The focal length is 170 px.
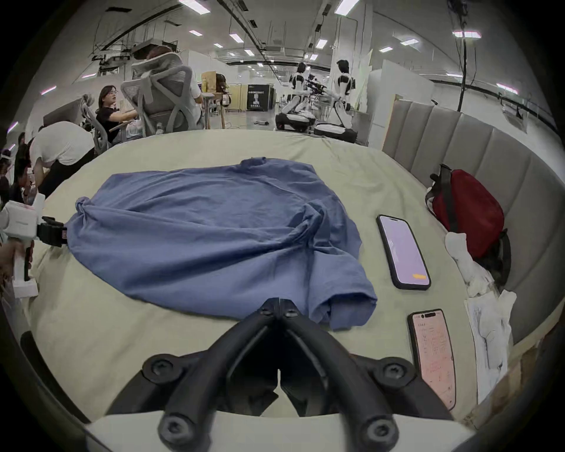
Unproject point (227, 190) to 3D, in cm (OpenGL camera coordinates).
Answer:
(-10.6, 6.9, -30.7)

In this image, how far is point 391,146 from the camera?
2.323 feet

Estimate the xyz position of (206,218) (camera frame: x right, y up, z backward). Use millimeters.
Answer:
(-119, 12, -246)

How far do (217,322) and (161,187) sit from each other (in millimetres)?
318

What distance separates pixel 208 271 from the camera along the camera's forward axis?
172 mm

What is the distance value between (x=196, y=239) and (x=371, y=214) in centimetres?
31.0

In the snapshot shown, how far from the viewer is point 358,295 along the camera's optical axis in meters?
0.140

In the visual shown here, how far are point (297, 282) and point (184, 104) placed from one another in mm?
1232

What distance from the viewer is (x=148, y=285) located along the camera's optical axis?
148 mm

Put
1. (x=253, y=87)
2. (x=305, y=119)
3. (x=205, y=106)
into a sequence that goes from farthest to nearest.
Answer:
(x=253, y=87)
(x=305, y=119)
(x=205, y=106)

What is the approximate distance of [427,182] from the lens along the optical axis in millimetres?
481

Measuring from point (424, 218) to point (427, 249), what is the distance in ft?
0.400

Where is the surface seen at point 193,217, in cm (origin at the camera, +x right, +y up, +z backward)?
(-14.3, 1.5, -24.5)

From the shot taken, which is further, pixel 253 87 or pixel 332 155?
pixel 253 87

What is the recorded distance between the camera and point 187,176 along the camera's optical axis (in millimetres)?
343

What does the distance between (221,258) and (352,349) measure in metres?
0.175

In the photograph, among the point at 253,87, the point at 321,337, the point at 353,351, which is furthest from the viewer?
the point at 253,87

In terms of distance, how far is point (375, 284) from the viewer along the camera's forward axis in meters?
0.193

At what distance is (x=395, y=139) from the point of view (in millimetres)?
670

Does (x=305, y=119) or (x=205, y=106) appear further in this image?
(x=305, y=119)

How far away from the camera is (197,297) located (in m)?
0.148

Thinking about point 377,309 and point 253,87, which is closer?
point 377,309

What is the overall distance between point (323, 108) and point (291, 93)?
2.383ft
